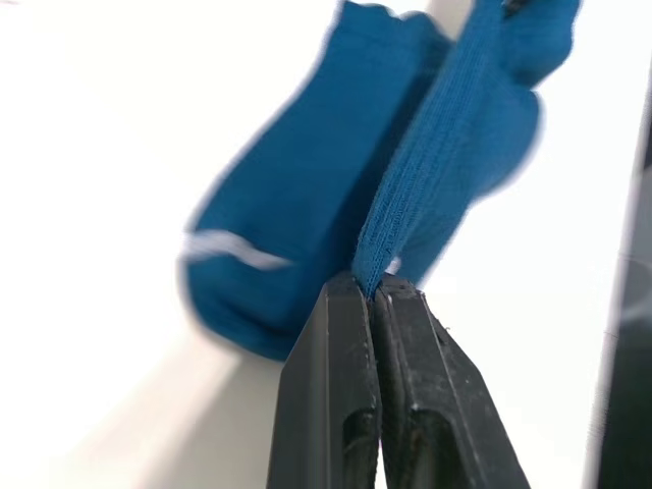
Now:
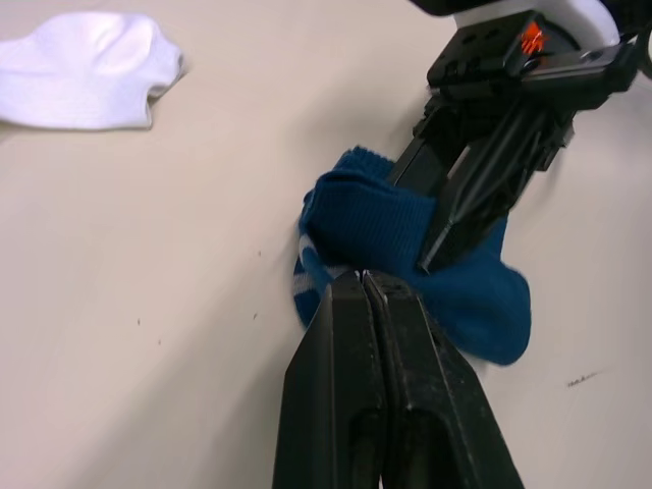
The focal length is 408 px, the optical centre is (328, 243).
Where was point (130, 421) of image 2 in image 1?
out of view
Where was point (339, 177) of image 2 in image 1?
moved
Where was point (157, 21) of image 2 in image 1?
out of view
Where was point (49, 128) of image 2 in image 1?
out of view
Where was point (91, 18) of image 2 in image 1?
out of view
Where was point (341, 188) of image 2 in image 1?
moved
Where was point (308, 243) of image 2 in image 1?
moved
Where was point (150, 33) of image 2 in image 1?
out of view
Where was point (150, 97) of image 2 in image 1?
out of view
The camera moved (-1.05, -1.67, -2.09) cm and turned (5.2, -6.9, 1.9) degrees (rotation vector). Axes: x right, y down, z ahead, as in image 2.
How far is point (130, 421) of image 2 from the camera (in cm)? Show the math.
Match in image 1: out of view, so can't triangulate
Estimated depth ≈ 14.0 cm
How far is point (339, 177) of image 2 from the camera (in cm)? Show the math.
Match in image 1: it moved, so can't triangulate
Estimated depth ≈ 13.6 cm
